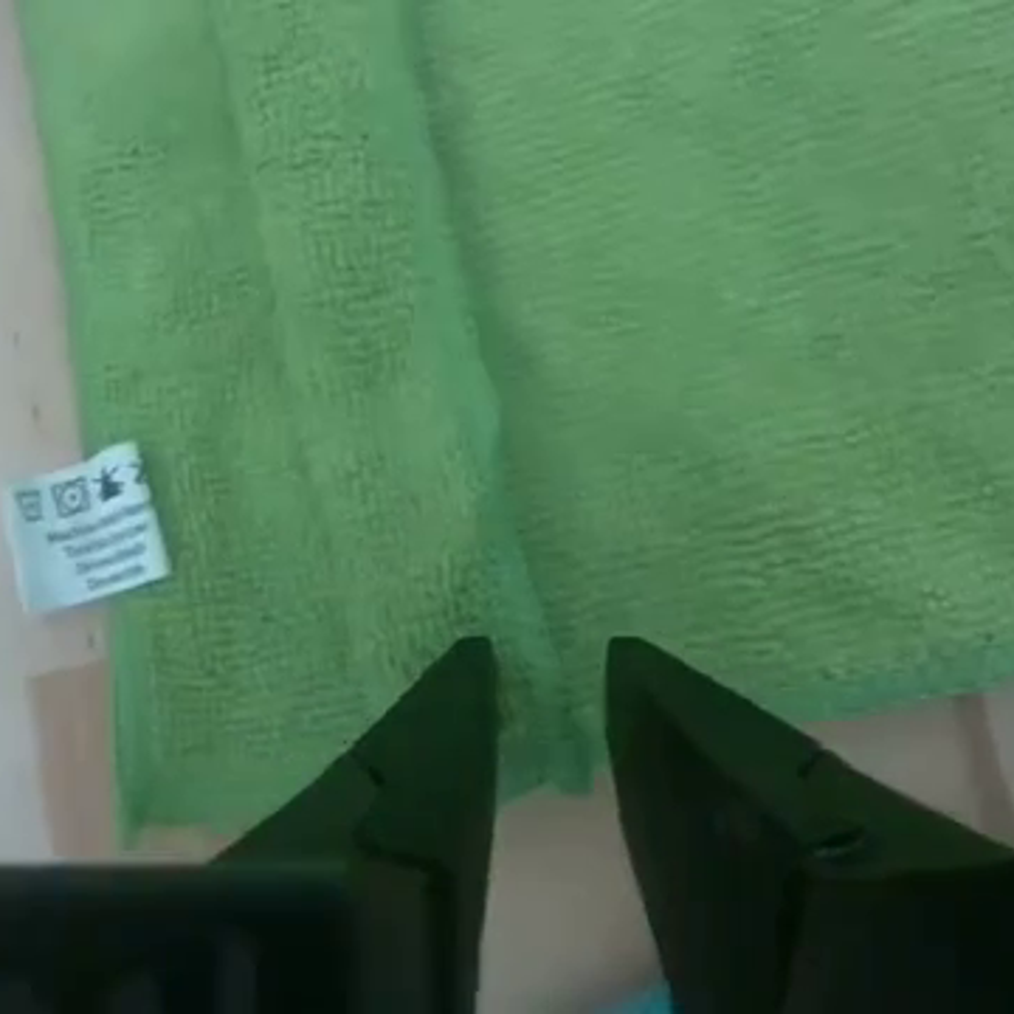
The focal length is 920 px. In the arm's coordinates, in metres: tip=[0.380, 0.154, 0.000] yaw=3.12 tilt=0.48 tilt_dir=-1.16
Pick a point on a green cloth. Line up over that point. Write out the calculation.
Green cloth: pixel (770, 333)
Spot straight below the gripper: (562, 655)
Offset right in the picture ~ 0.028 m
Offset up in the picture ~ 0.043 m
Picture right, in the arm's axes = (cos(yaw), sin(yaw)) = (cos(3.12), sin(3.12)) = (-1.000, 0.022)
Picture up, in the arm's axes = (-sin(yaw), cos(yaw)) = (-0.022, -1.000)
Move = offset right * picture right + offset up * picture up = 0.028 * (-1.000, 0.022) + 0.043 * (-0.022, -1.000) = (-0.029, -0.042) m
Goal = tip + move = (0.380, 0.154) + (-0.029, -0.042) = (0.351, 0.112) m
Length of the move = sqrt((-0.029)**2 + (-0.042)**2) = 0.051 m
Already lined up (within 0.02 m)? 0.051 >= 0.02, so no
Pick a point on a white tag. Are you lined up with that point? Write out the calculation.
White tag: pixel (85, 545)
Spot straight below the gripper: (562, 655)
Offset right in the picture ~ -0.074 m
Offset up in the picture ~ 0.015 m
Picture right, in the arm's axes = (cos(yaw), sin(yaw)) = (cos(3.12), sin(3.12)) = (-1.000, 0.022)
Picture up, in the arm's axes = (-sin(yaw), cos(yaw)) = (-0.022, -1.000)
Move = offset right * picture right + offset up * picture up = -0.074 * (-1.000, 0.022) + 0.015 * (-0.022, -1.000) = (0.074, -0.017) m
Goal = tip + move = (0.380, 0.154) + (0.074, -0.017) = (0.454, 0.137) m
Length of the move = sqrt(0.074**2 + (-0.017)**2) = 0.076 m
Lined up (within 0.02 m)? 0.076 >= 0.02, so no
